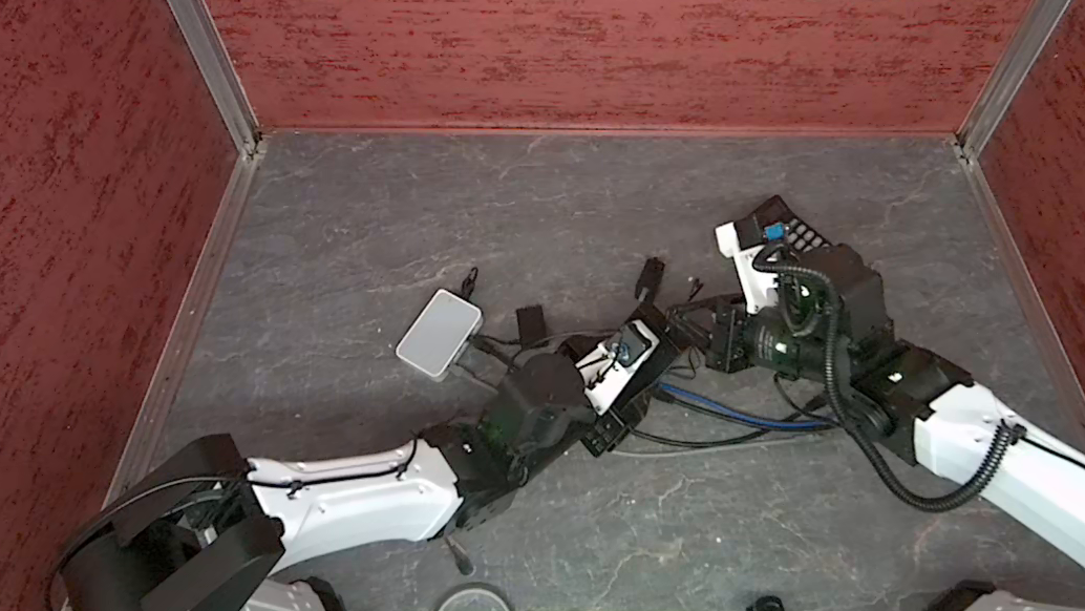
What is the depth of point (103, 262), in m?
0.908
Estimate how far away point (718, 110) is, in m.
1.243
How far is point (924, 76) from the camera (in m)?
1.190
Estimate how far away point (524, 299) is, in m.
1.044
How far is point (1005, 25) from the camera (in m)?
1.123
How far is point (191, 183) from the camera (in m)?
1.110
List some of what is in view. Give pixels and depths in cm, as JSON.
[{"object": "blue ethernet cable", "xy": [690, 397], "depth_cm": 94.7}, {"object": "black ethernet cable", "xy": [483, 340], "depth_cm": 98.0}, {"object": "black power adapter with cord", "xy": [530, 320], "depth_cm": 100.7}]
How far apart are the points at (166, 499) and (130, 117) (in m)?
0.657
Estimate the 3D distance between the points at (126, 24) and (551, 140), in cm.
61.0
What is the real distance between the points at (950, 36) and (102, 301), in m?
1.198
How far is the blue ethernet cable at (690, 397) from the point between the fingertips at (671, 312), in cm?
20.0
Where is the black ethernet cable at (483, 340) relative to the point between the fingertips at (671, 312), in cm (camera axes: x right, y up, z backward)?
-22.0, -6.2, -18.2
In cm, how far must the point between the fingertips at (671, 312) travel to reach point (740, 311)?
10.7
